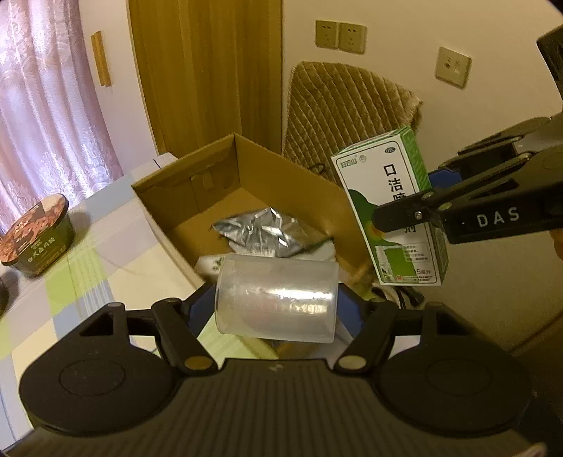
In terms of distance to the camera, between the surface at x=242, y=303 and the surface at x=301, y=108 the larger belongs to the surface at x=301, y=108.
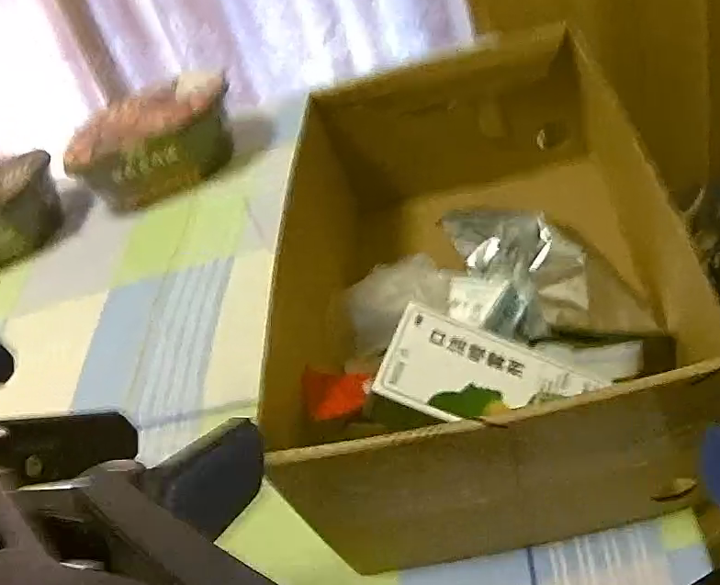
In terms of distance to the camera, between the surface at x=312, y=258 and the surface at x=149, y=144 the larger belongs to the surface at x=149, y=144.
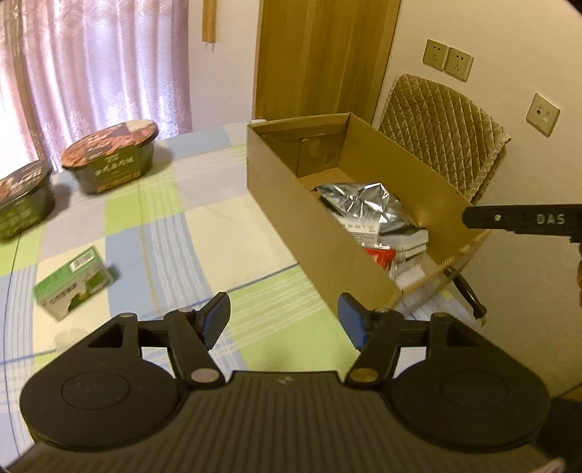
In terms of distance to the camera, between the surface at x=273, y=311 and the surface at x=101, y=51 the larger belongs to the surface at x=101, y=51.
